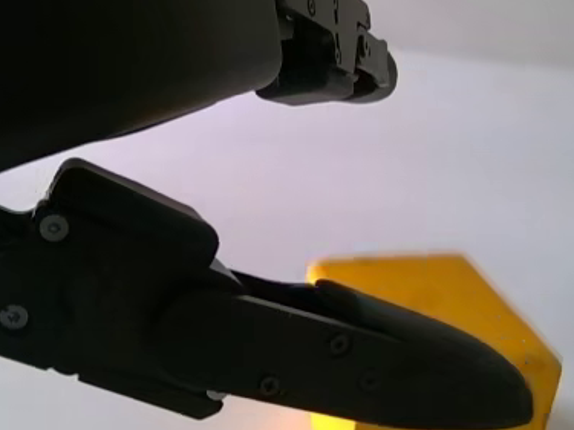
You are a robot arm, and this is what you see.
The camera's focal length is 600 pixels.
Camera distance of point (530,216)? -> It's about 25.1 centimeters away.
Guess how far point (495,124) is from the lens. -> Roughly 32.2 centimeters.
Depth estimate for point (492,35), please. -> Estimated at 42.6 centimeters.
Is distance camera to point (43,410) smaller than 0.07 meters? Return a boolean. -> false
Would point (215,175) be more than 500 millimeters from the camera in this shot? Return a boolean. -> false
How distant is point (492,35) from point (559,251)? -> approx 23.9 centimeters
